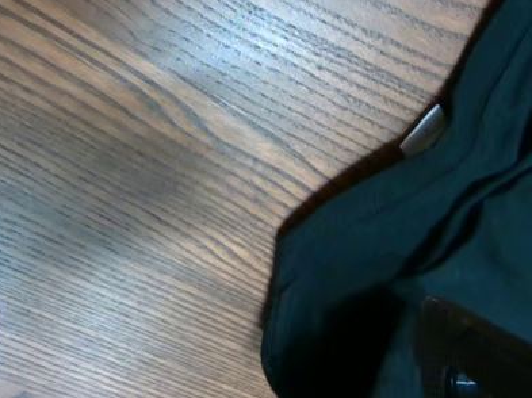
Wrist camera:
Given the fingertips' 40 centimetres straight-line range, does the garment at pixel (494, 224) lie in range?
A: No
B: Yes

B

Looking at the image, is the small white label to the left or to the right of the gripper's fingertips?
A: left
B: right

B

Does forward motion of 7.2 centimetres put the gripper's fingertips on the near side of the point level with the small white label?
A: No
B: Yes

B

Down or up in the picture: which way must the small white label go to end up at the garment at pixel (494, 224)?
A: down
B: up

A

